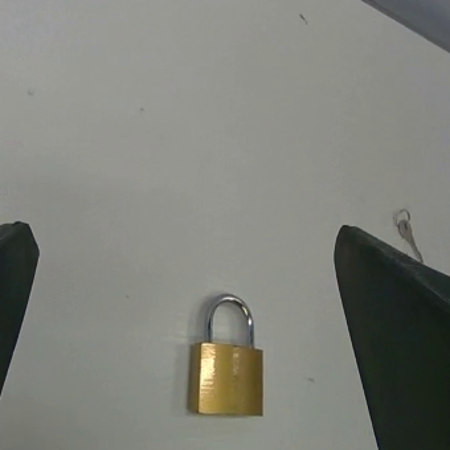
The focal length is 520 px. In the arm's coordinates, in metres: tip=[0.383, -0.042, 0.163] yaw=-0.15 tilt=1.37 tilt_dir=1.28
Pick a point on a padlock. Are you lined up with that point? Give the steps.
Padlock: at (226, 371)
Spot straight below the gripper: (23, 313)
Offset right in the picture ~ 0.121 m
Offset up in the picture ~ -0.023 m
Picture right, in the arm's axes = (cos(yaw), sin(yaw)) = (cos(-0.15), sin(-0.15)) = (0.989, -0.149)
Picture up, in the arm's axes = (-sin(yaw), cos(yaw)) = (0.149, 0.989)
Move = offset right * picture right + offset up * picture up = 0.121 * (0.989, -0.149) + (-0.023) * (0.149, 0.989) = (0.116, -0.041) m
Target = tip + move = (0.383, -0.042) + (0.116, -0.041) = (0.499, -0.083) m
Length of the move = sqrt(0.116**2 + (-0.041)**2) = 0.123 m
Lined up (within 0.02 m)? 0.123 >= 0.02, so no
